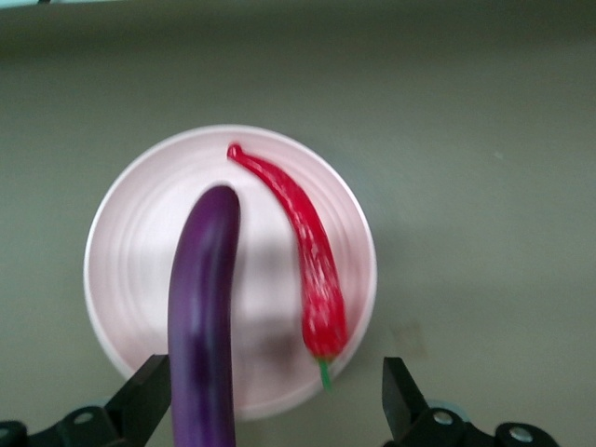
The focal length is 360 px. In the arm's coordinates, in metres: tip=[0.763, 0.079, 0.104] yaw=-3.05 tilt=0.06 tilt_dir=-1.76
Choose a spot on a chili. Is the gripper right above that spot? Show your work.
Chili: pixel (312, 270)
Spot straight below the gripper: (285, 306)
Gap right in the image ≈ 0.020 m
Gap up in the image ≈ 0.029 m
Image right, in the arm's axes = (cos(yaw), sin(yaw)) = (cos(-3.05), sin(-3.05)) = (-0.996, -0.091)
Image up, in the arm's axes = (-sin(yaw), cos(yaw)) = (0.091, -0.996)
Move = gap right × image right + gap up × image up = 0.020 × (-0.996, -0.091) + 0.029 × (0.091, -0.996) = (-0.017, -0.031) m
Target = tip + move = (0.763, 0.079) + (-0.017, -0.031) = (0.746, 0.048) m
Length of the move = √((-0.017)² + (-0.031)²) = 0.035 m
Lined up (within 0.02 m)? 0.035 ≥ 0.02, so no
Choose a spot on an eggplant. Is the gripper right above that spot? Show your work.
Eggplant: pixel (200, 307)
Spot straight below the gripper: (285, 306)
Gap right in the image ≈ -0.051 m
Gap up in the image ≈ 0.012 m
Image right, in the arm's axes = (cos(yaw), sin(yaw)) = (cos(-3.05), sin(-3.05)) = (-0.996, -0.091)
Image up, in the arm's axes = (-sin(yaw), cos(yaw)) = (0.091, -0.996)
Move = gap right × image right + gap up × image up = -0.051 × (-0.996, -0.091) + 0.012 × (0.091, -0.996) = (0.052, -0.007) m
Target = tip + move = (0.763, 0.079) + (0.052, -0.007) = (0.815, 0.072) m
Length of the move = √(0.052² + (-0.007)²) = 0.052 m
Lined up (within 0.02 m)? 0.052 ≥ 0.02, so no
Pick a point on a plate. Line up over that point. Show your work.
Plate: pixel (121, 270)
Spot straight below the gripper: (285, 306)
Gap right in the image ≈ -0.118 m
Gap up in the image ≈ 0.031 m
Image right, in the arm's axes = (cos(yaw), sin(yaw)) = (cos(-3.05), sin(-3.05)) = (-0.996, -0.091)
Image up, in the arm's axes = (-sin(yaw), cos(yaw)) = (0.091, -0.996)
Move = gap right × image right + gap up × image up = -0.118 × (-0.996, -0.091) + 0.031 × (0.091, -0.996) = (0.120, -0.020) m
Target = tip + move = (0.763, 0.079) + (0.120, -0.020) = (0.883, 0.059) m
Length of the move = √(0.120² + (-0.020)²) = 0.122 m
Lined up before moving (within 0.02 m)? 0.122 ≥ 0.02, so no
